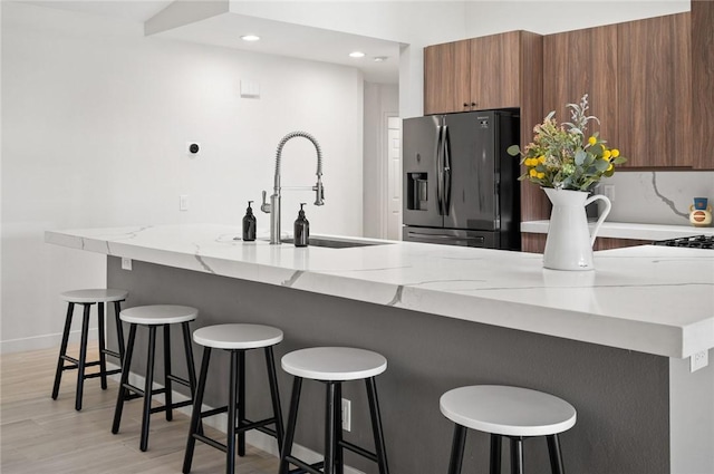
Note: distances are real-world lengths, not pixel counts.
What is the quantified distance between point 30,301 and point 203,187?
5.04ft

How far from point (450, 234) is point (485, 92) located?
40.1 inches

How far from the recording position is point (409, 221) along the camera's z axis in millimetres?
5180

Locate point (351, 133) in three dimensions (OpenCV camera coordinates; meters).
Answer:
(-0.05, -0.98, 6.67)

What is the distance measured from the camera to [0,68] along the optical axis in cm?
462

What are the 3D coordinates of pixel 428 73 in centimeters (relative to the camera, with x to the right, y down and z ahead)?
(54, -123, 529)

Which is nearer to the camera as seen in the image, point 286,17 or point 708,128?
point 708,128

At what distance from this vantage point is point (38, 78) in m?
4.77

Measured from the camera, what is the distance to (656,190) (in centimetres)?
466

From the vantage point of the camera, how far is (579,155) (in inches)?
80.9

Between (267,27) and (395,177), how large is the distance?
3.09 meters

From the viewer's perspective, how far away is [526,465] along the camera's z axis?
6.60ft

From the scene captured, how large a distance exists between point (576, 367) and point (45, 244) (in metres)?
4.06

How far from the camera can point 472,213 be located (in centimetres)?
478

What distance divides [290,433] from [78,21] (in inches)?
150

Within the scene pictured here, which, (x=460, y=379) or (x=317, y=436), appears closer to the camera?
(x=460, y=379)

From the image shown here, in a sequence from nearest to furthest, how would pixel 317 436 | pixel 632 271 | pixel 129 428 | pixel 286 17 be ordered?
pixel 632 271, pixel 317 436, pixel 129 428, pixel 286 17

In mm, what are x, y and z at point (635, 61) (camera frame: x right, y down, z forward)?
(1687, -1062, 4266)

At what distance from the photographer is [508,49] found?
4.71 metres

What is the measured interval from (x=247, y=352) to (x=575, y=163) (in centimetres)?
170

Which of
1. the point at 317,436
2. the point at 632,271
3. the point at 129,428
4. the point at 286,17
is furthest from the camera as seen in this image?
the point at 286,17

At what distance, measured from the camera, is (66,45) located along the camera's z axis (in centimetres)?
488

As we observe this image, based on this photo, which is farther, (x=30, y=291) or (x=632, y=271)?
(x=30, y=291)
